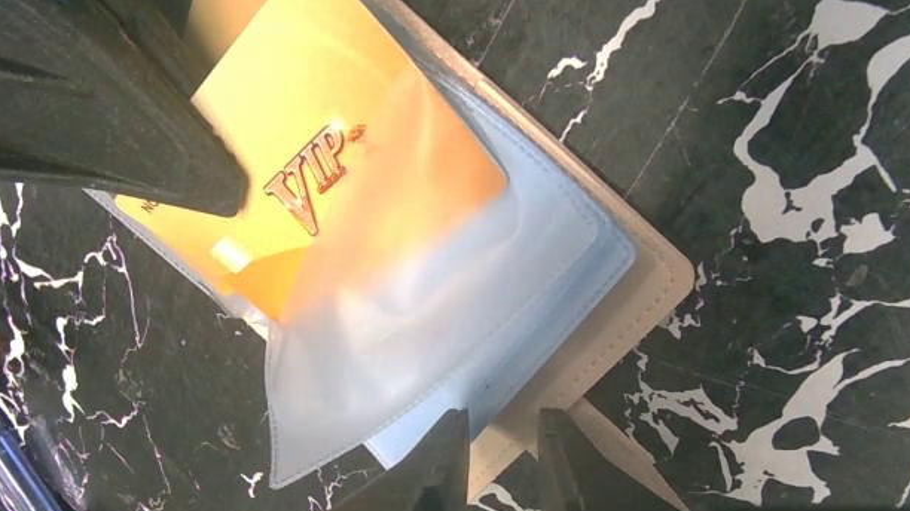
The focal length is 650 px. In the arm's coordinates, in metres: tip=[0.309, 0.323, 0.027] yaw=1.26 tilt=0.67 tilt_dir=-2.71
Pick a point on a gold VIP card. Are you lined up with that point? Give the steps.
Gold VIP card: pixel (350, 141)
Going straight down, the gripper lands at: (495, 398)
Gap right in the picture: about -0.030 m
Gap up in the picture: about 0.060 m
Picture right, in the arm's axes = (cos(yaw), sin(yaw)) = (cos(1.26), sin(1.26)) = (0.306, 0.952)
Picture up, in the arm's axes = (-sin(yaw), cos(yaw)) = (-0.952, 0.306)
Move = gap right * picture right + gap up * picture up = -0.030 * (0.306, 0.952) + 0.060 * (-0.952, 0.306) = (-0.066, -0.010) m
Goal = tip + move = (0.309, 0.323) + (-0.066, -0.010) = (0.243, 0.313) m
Distance to move = sqrt((-0.066)^2 + (-0.010)^2) = 0.067 m
Lined up (within 0.02 m)? 0.067 >= 0.02, so no
